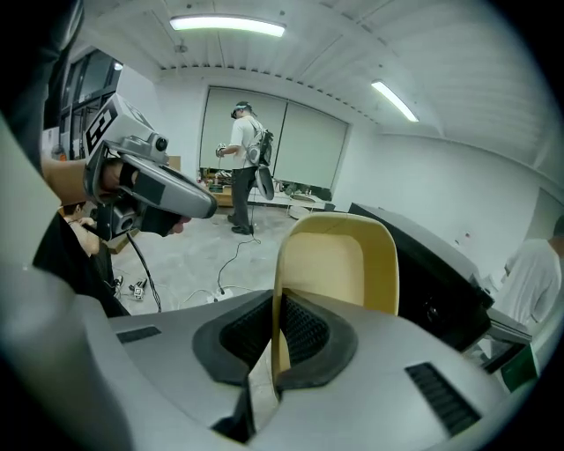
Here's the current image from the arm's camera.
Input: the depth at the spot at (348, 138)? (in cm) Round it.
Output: 300
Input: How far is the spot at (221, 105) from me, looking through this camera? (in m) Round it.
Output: 2.12
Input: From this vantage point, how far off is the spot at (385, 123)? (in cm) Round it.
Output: 259
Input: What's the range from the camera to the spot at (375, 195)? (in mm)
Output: 3241
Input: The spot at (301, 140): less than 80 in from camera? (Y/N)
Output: N
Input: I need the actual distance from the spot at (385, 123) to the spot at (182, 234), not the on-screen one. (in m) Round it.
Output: 5.28
